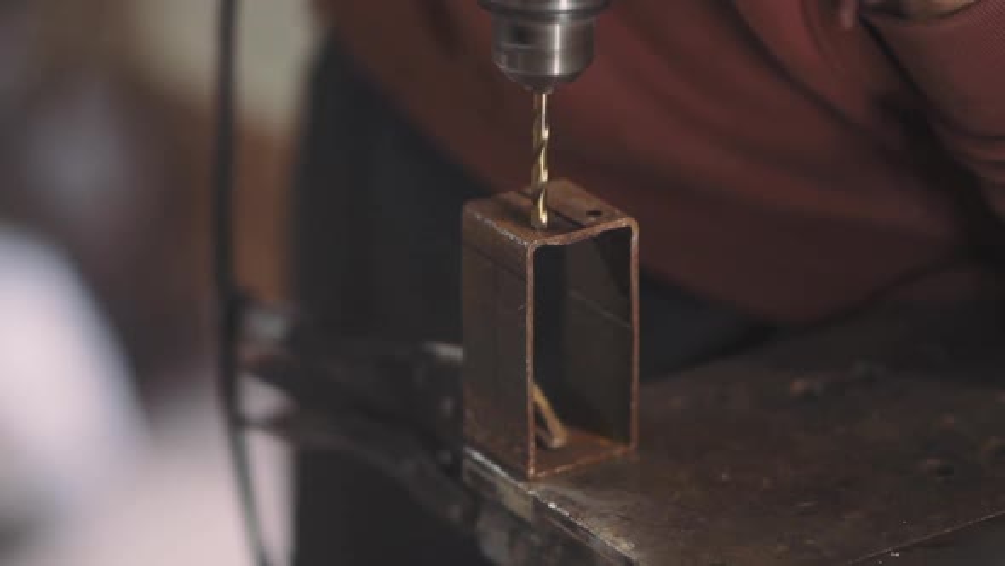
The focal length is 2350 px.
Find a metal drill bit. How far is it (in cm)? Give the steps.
Pixel: (540, 161)
Edges: (540, 229), (542, 92)
Apparent size = √((542 - 540)² + (229 - 92)²) = 137 px
True size ≈ 5.5 cm
Depth = focal length × true size / apparent size = 2350 × 5.5 / 137 = 94.3 cm
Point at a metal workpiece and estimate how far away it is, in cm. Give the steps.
Pixel: (551, 331)
Edges: (551, 188), (551, 471)
Apparent size = 471 - 188 = 283 px
True size ≈ 11.8 cm
Depth = focal length × true size / apparent size = 2350 × 11.8 / 283 = 98.0 cm
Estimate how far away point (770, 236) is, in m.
1.160
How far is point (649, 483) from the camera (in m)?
0.969
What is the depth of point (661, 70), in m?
1.073
